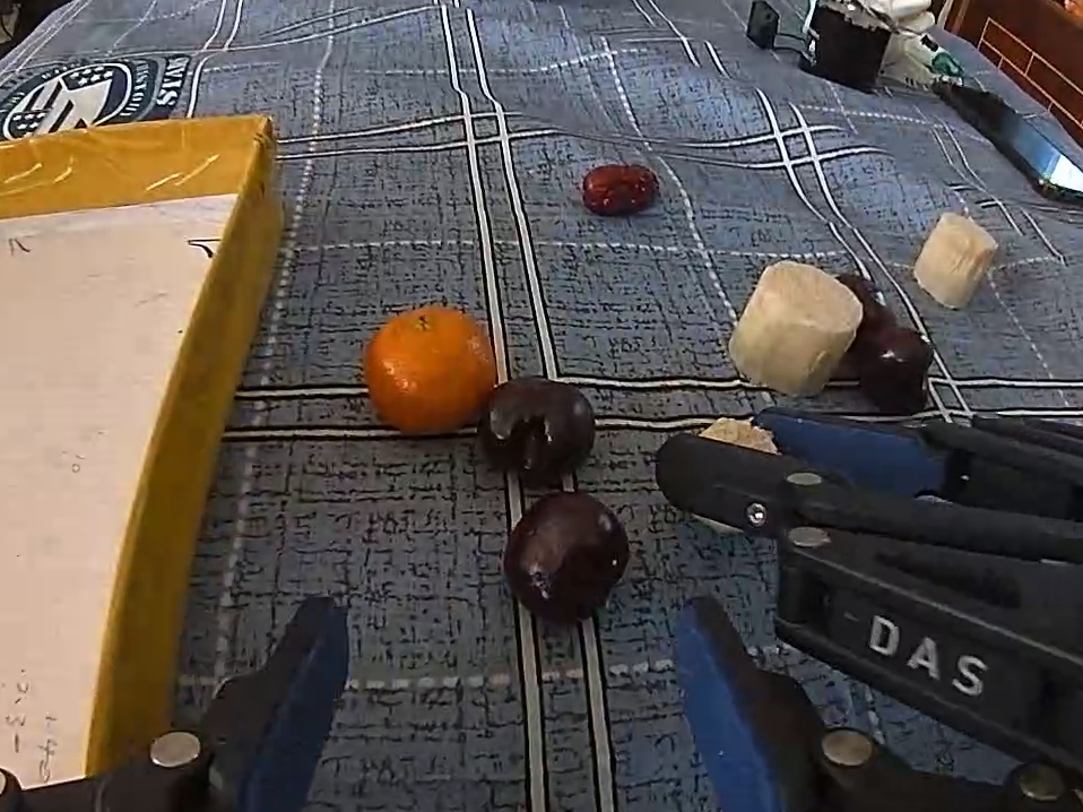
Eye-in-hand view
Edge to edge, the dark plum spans 26 millimeters.
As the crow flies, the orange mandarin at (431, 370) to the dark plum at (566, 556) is 59 millimeters.
